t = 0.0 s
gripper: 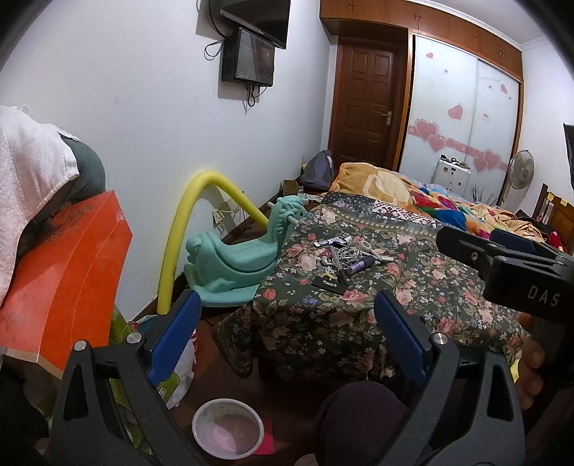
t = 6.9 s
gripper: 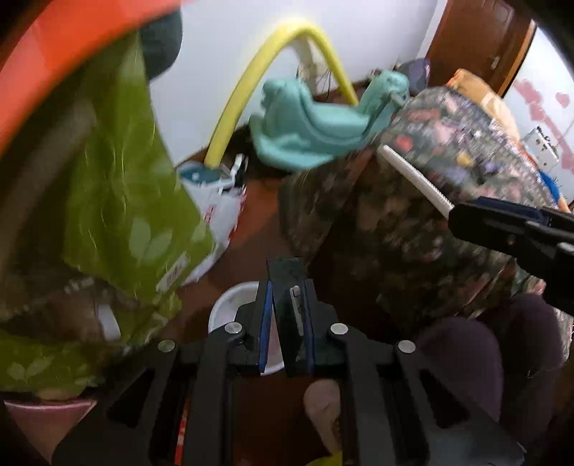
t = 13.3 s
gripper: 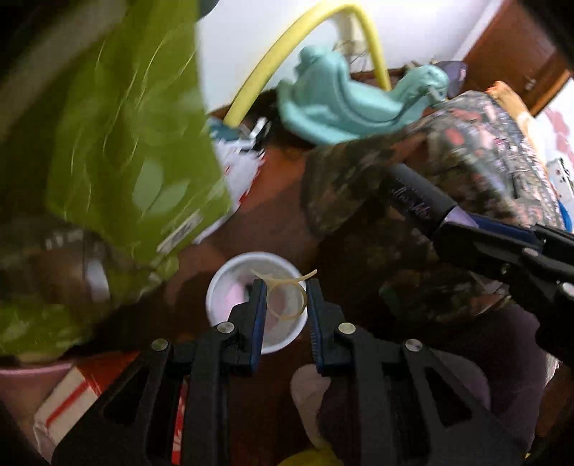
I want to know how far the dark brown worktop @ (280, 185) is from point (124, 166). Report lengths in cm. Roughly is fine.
approximately 60 cm
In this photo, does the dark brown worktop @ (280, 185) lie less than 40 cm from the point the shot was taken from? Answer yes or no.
no
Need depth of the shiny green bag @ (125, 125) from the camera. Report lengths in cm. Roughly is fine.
approximately 8 cm
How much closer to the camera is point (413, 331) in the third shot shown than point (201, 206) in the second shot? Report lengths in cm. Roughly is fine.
11 cm
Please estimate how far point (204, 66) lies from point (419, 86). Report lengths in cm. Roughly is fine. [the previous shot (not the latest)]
approximately 185 cm
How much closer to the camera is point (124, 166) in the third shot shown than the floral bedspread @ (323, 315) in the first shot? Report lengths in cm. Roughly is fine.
29 cm
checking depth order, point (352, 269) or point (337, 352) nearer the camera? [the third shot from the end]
point (337, 352)
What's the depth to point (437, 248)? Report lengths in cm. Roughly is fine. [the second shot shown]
approximately 26 cm
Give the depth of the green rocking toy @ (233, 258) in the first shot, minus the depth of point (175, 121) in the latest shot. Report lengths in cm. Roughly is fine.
77 cm
